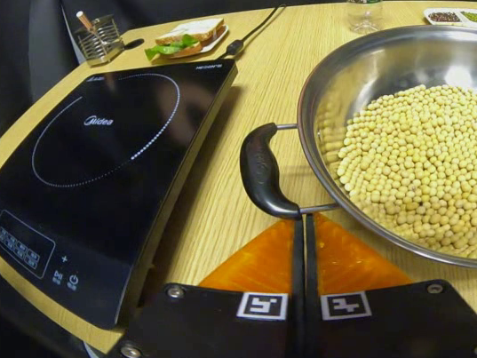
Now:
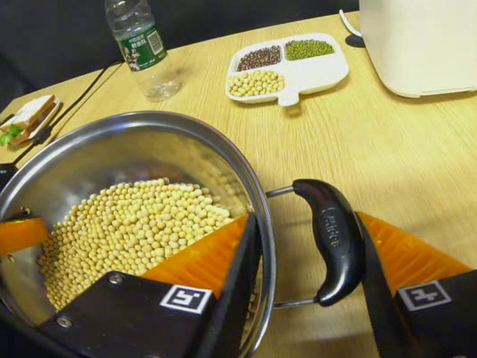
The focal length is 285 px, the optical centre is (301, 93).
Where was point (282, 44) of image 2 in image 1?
[457, 12]
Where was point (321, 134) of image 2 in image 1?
out of view
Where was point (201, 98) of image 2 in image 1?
hidden
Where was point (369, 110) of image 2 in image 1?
out of view
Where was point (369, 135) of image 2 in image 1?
out of view
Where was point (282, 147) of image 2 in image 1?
out of view
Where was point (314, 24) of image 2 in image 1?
[465, 5]
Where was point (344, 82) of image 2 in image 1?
out of view
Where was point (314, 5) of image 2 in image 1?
out of view
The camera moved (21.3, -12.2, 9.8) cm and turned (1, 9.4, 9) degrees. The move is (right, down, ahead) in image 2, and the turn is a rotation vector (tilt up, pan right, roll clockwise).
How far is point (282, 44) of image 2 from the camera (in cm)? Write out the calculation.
Match in image 1: (457, 12)
Lens distortion: too large to triangulate
Depth by eye ≈ 41.1 cm
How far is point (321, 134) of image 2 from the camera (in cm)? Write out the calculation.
Match in image 1: out of view, so can't triangulate
Depth by eye ≈ 25.9 cm
